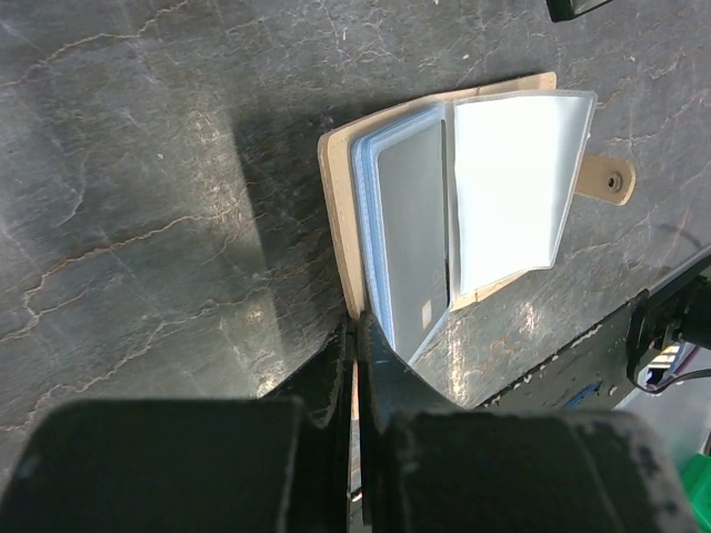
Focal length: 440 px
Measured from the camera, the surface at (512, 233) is twenty centimetres away.
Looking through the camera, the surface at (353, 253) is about thirteen centimetres away.
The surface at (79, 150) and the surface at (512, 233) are seventeen centimetres apart.
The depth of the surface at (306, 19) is fourteen centimetres.
